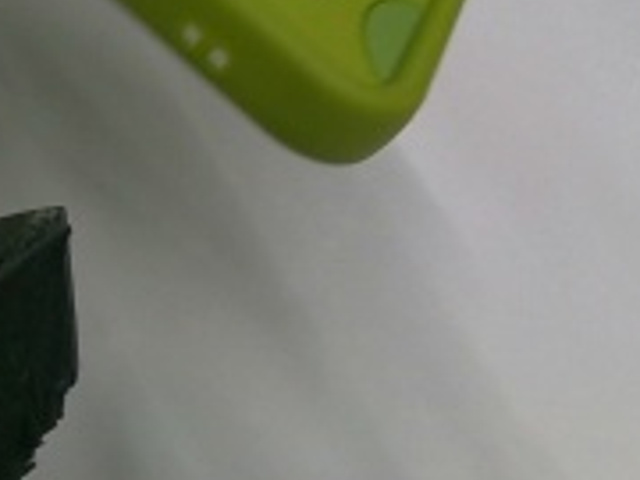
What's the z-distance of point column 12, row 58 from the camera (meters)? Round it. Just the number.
0.17

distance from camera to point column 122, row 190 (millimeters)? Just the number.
171

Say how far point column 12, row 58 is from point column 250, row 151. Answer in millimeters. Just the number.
58

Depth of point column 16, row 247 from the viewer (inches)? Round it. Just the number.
3

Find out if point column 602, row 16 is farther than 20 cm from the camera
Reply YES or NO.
YES

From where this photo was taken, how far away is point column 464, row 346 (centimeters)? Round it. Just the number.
20

